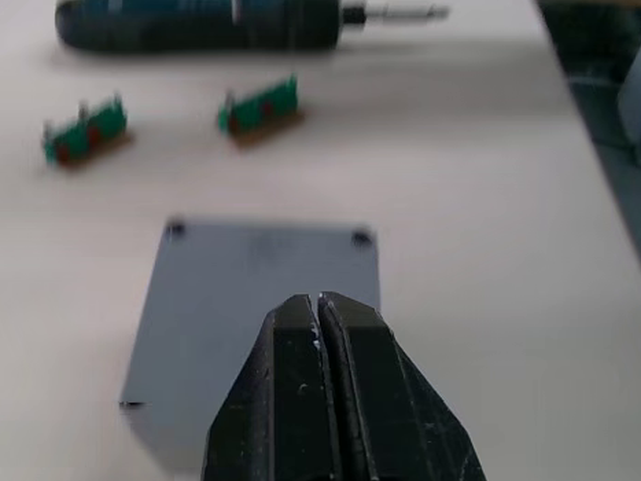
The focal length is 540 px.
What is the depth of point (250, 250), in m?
0.175
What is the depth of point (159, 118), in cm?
31.4
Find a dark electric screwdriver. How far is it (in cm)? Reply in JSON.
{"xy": [304, 15], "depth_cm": 31.2}
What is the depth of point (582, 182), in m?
0.274
